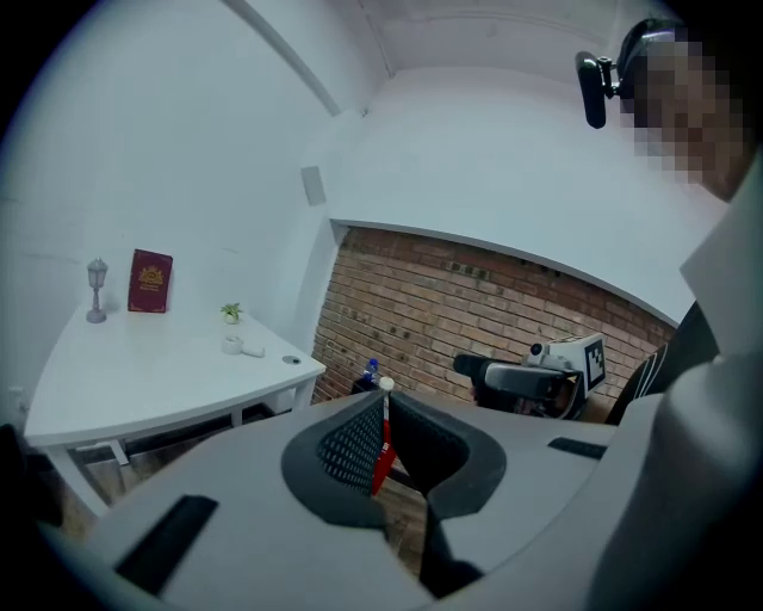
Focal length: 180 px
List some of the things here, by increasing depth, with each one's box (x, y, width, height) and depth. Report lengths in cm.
small green potted plant: [221, 303, 22, 22]; 62.8 cm
blue bottle: [364, 358, 15, 27]; 86.1 cm

